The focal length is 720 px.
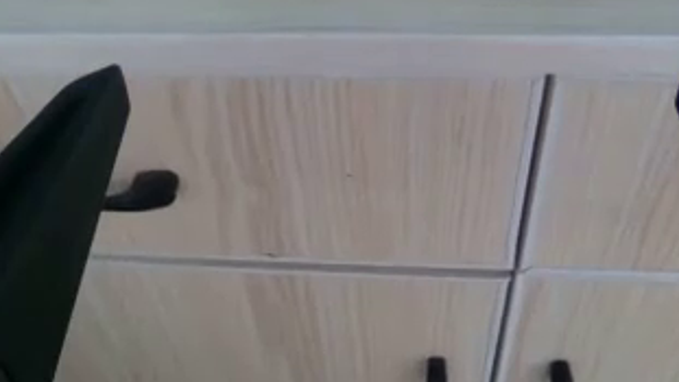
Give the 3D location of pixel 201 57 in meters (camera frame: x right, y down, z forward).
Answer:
(-0.054, -0.053, 0.278)

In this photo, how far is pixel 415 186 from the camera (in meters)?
0.339

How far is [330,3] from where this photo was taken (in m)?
0.281

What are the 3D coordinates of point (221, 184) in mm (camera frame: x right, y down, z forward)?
(-57, -4, 348)

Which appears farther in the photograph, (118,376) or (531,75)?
(118,376)

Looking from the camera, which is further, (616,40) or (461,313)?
(461,313)

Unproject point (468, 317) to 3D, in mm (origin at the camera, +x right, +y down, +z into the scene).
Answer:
(76, 73, 428)

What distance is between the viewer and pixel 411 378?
47.7 cm

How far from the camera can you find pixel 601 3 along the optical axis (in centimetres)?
27.6

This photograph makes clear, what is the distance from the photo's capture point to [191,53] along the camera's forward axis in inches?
10.90

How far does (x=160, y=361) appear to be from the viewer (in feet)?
1.573

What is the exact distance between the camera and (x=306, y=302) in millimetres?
418

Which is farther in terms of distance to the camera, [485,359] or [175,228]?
[485,359]

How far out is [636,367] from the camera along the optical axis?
0.474 metres

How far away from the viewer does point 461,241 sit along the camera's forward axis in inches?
14.78

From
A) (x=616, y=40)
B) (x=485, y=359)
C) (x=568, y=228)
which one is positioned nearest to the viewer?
(x=616, y=40)

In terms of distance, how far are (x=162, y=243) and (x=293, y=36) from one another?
0.559ft

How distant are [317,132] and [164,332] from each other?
20.5cm

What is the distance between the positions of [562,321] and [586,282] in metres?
0.042

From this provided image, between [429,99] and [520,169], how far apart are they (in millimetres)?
64

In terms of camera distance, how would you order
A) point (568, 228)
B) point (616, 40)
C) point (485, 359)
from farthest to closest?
point (485, 359) → point (568, 228) → point (616, 40)

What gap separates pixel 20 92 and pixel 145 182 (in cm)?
6.8

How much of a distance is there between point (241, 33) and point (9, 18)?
0.317ft
